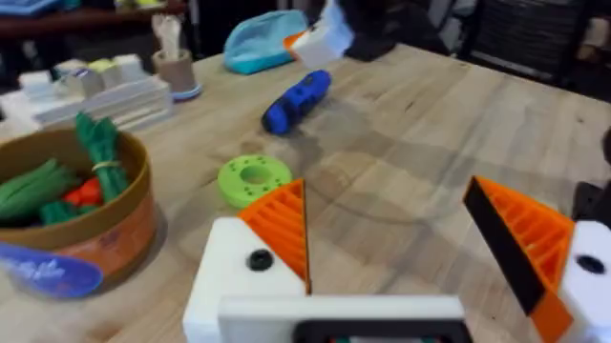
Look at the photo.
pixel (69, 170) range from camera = 33.5 cm
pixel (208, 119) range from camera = 54.8 cm
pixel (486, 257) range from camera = 37.5 cm
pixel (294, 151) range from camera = 49.7 cm
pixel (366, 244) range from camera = 37.4 cm
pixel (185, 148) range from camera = 48.3 cm
